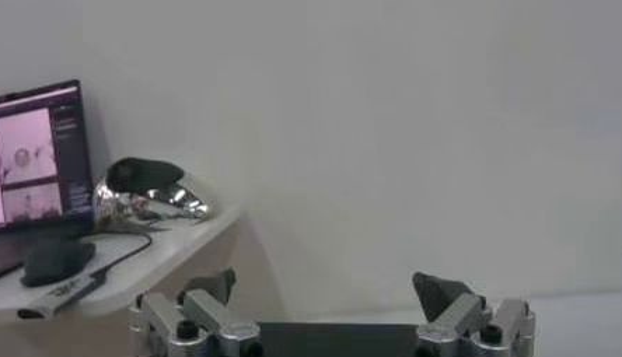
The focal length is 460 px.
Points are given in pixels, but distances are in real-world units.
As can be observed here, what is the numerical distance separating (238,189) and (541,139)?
0.474 meters

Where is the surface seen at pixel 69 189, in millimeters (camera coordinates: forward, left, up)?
(795, 420, -19)

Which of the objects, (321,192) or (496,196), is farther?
(321,192)

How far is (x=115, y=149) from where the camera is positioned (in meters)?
0.819

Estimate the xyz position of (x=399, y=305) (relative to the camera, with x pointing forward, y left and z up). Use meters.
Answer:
(0.743, -0.142, -0.203)

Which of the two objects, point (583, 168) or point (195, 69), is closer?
point (583, 168)

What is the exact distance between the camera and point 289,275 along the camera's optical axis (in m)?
0.781

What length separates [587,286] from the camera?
0.673m

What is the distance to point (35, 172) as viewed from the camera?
810mm

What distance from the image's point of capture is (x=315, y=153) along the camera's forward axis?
2.423 feet

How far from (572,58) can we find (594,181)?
6.97 inches

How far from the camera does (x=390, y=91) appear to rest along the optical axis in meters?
0.698

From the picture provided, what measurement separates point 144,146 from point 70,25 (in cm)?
25.2

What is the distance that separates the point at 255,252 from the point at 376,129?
0.291 m

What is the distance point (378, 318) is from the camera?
2.380 feet

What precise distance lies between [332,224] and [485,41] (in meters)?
0.359

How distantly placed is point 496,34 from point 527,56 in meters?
0.054

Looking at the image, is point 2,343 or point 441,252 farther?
point 2,343

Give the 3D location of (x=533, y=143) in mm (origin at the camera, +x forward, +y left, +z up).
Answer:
(664, -321, 51)

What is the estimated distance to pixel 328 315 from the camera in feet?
2.539

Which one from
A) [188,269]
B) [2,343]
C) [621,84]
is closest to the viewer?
[621,84]

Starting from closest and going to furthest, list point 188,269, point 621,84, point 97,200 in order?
point 621,84
point 97,200
point 188,269

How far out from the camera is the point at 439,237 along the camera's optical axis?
0.714m
